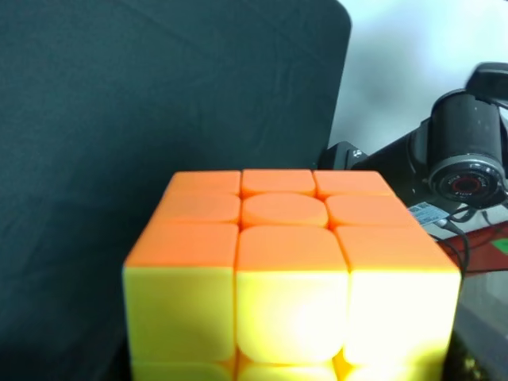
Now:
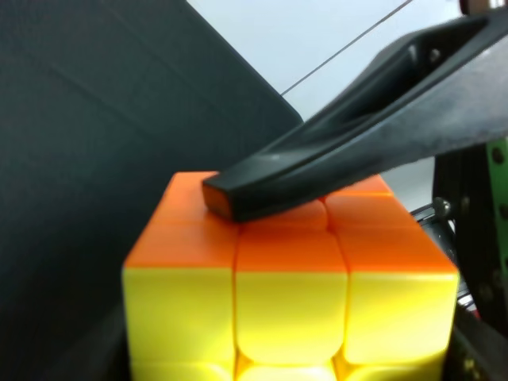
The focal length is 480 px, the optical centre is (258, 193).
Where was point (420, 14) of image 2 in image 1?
out of view
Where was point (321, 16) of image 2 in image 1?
out of view
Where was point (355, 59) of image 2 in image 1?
out of view
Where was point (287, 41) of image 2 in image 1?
out of view
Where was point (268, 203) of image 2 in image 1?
moved
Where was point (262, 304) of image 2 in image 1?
moved
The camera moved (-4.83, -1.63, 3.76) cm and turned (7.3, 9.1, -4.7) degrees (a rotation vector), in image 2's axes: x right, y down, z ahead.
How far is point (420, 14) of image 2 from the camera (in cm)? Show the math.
In image 1: out of view, so can't triangulate
Depth by eye ≈ 41.0 cm
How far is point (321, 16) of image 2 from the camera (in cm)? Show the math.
In image 1: out of view, so can't triangulate
Depth by eye ≈ 41.8 cm
